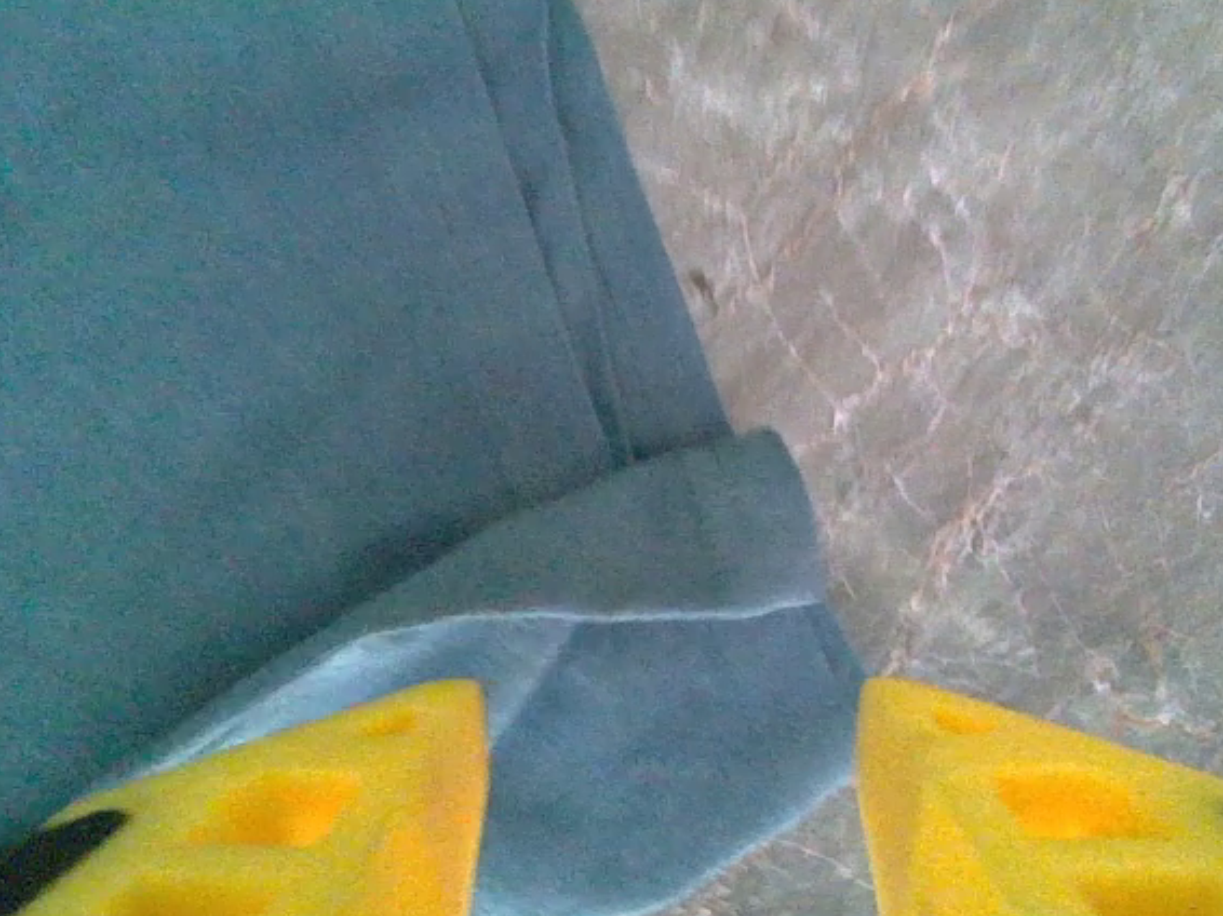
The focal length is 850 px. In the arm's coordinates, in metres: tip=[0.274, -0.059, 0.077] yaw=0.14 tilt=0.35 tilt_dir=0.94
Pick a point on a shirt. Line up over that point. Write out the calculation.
Shirt: at (662, 711)
Where the gripper would land: (592, 537)
Gap right in the picture ≈ 0.014 m
Gap up in the picture ≈ -0.038 m
Picture right, in the arm's axes = (cos(yaw), sin(yaw)) = (cos(0.14), sin(0.14)) = (0.990, 0.140)
Picture up, in the arm's axes = (-sin(yaw), cos(yaw)) = (-0.140, 0.990)
Move = gap right × picture right + gap up × picture up = 0.014 × (0.990, 0.140) + (-0.038) × (-0.140, 0.990) = (0.019, -0.036) m
Target = tip + move = (0.274, -0.059) + (0.019, -0.036) = (0.293, -0.095) m
Length of the move = √(0.019² + (-0.036)²) = 0.041 m
Lined up before moving (within 0.02 m)? 0.041 ≥ 0.02, so no
